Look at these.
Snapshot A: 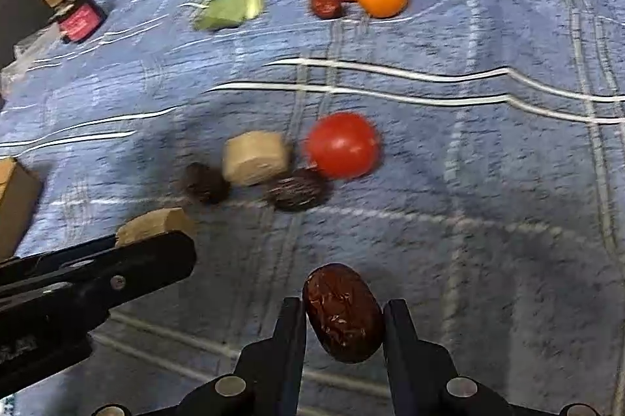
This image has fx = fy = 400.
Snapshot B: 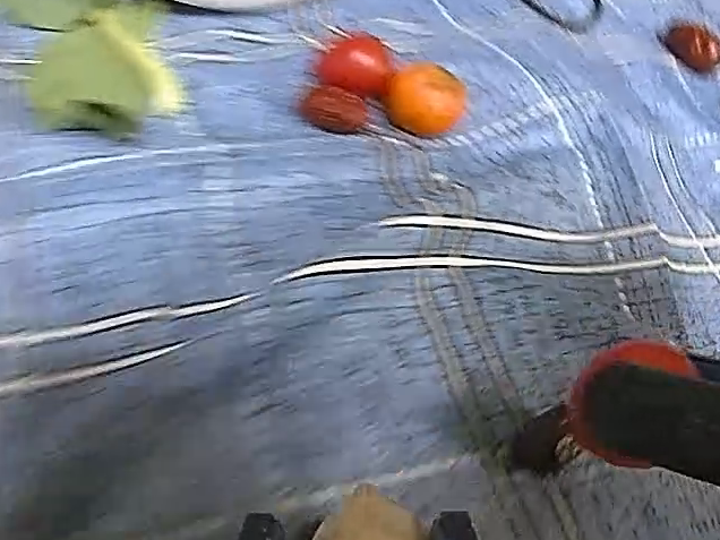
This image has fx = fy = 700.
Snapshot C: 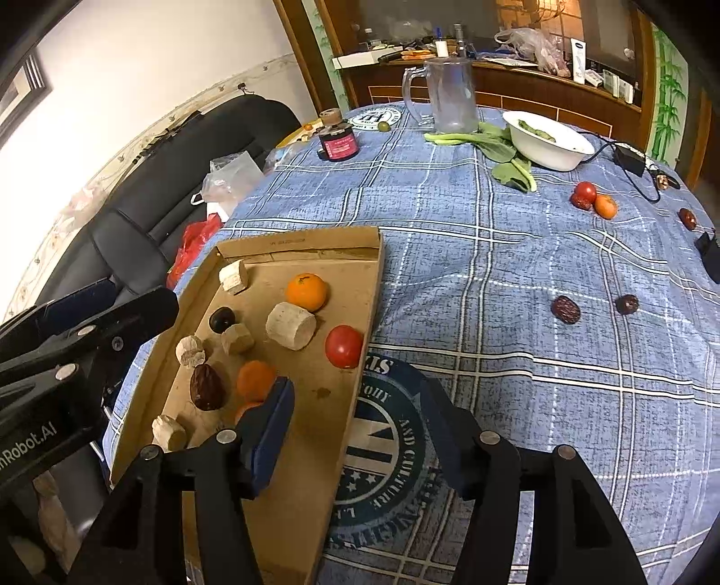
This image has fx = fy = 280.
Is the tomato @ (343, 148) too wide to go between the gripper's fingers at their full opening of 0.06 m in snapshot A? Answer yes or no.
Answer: No
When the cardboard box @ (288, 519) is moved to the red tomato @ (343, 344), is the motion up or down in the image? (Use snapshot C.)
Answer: up
